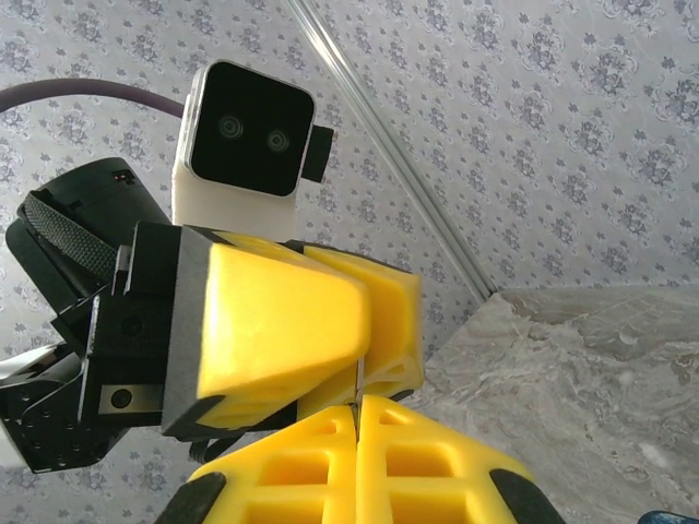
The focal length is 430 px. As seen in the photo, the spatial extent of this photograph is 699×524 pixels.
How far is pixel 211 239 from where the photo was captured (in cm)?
10.1

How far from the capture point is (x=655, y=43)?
1.465 feet

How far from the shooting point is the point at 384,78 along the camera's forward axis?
796mm

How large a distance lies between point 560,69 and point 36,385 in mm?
619

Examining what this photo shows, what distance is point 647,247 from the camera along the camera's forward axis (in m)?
0.593

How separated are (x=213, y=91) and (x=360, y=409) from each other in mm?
121

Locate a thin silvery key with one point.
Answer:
(357, 384)

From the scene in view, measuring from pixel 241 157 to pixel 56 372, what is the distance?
0.171 meters

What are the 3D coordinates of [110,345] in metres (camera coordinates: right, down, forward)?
(-0.075, 0.026, 0.132)

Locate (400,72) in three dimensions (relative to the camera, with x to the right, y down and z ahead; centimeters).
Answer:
(8.8, -33.9, 75.6)

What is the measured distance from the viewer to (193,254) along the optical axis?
4.20 inches

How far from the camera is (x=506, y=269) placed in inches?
34.12

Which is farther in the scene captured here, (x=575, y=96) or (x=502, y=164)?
(x=502, y=164)

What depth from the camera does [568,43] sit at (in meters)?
0.513

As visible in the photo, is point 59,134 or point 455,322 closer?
point 59,134

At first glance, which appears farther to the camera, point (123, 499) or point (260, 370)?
point (123, 499)

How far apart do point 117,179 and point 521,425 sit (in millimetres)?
516

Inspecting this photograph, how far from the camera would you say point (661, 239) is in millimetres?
571
